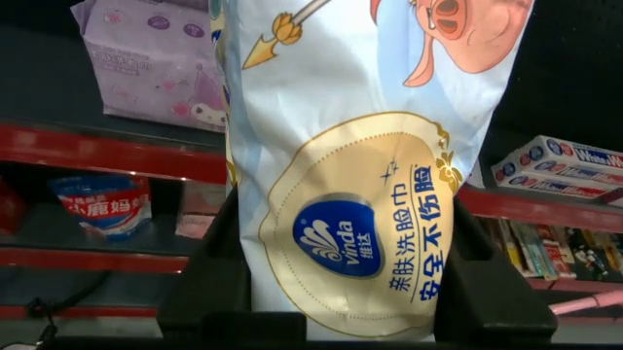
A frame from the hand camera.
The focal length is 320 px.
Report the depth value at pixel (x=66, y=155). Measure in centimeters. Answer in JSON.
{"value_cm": 33.5}
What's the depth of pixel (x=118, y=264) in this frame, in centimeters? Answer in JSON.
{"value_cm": 66.8}
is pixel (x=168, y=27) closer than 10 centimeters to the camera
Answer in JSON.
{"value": false}
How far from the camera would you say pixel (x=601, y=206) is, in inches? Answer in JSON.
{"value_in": 20.5}
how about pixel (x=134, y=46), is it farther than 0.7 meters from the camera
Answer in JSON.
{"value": false}
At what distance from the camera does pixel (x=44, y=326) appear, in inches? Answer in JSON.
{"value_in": 34.7}
